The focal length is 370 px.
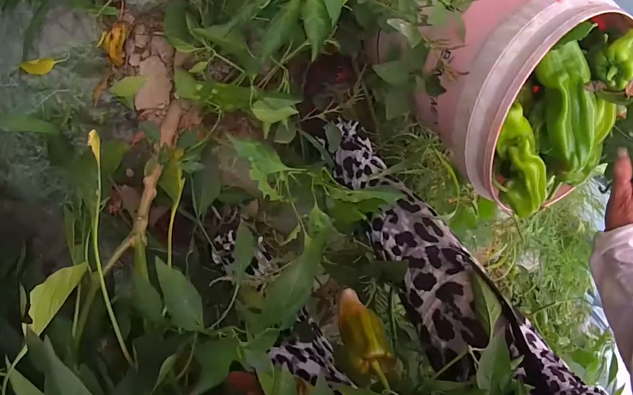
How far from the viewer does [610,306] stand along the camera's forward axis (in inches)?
11.44

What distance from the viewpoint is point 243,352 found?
25.2 centimetres

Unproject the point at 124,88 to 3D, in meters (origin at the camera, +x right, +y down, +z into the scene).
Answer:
(-0.287, -0.153, 0.467)

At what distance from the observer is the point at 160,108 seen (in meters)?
0.512

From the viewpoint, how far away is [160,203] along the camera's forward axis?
0.626 metres

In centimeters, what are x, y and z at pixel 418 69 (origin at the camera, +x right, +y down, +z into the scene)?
(11.7, -15.6, 41.6)

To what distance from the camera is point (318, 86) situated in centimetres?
58.6

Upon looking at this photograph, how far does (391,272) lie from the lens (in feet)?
1.586

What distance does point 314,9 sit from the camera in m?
0.353

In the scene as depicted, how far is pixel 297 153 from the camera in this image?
66.5 centimetres

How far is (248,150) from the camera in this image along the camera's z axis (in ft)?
1.144

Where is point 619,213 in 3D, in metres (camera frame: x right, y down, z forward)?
(0.320, 0.016, 0.296)
